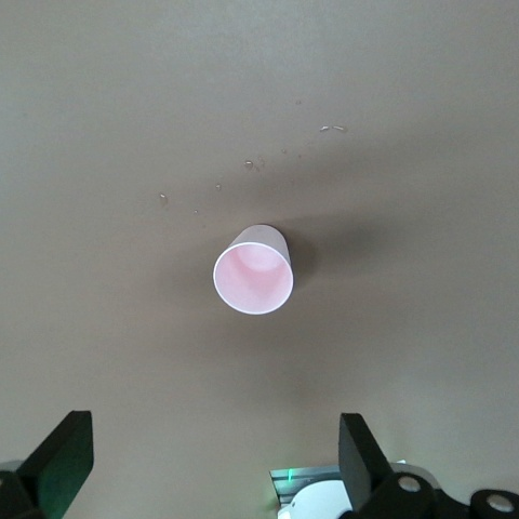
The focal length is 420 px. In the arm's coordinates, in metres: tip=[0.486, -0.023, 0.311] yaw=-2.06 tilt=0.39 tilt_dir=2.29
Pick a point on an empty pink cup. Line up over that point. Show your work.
Empty pink cup: pixel (253, 279)
Going straight down, the gripper lands at: (277, 192)
Gap right in the image ≈ -0.022 m
Gap up in the image ≈ -0.088 m
Image right, in the arm's axes = (cos(yaw), sin(yaw)) = (cos(-2.06), sin(-2.06)) = (-0.470, -0.883)
Image up, in the arm's axes = (-sin(yaw), cos(yaw)) = (0.883, -0.470)
Move = gap right · image right + gap up · image up = -0.022 · (-0.470, -0.883) + (-0.088) · (0.883, -0.470) = (-0.067, 0.061) m
Target = tip + move = (0.486, -0.023) + (-0.067, 0.061) = (0.419, 0.038) m
Distance to move = √((-0.067)² + 0.061²) = 0.091 m
Already lined up (within 0.02 m)? 0.091 ≥ 0.02, so no
